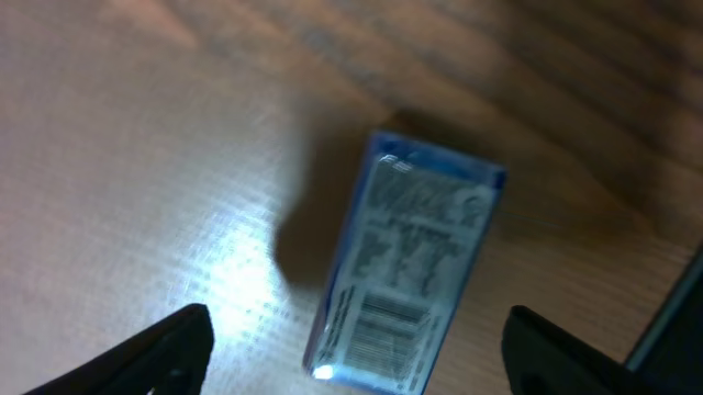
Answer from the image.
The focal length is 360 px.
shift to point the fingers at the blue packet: Right: 1.7 cm / up: 1.0 cm.
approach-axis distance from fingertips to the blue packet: 1.1 cm.
